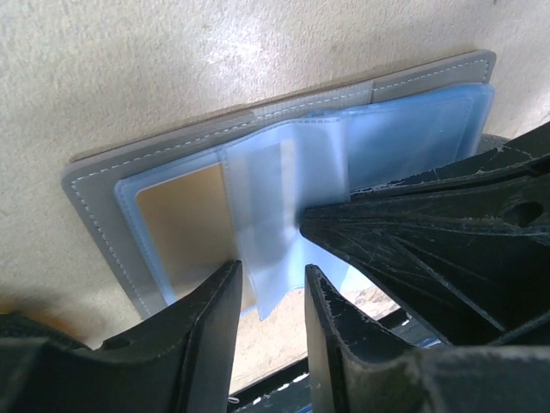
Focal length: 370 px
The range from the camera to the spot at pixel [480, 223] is 9.8 cm.
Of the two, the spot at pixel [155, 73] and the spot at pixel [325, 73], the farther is the spot at pixel [325, 73].
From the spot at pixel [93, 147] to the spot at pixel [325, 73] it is 7.4 cm.
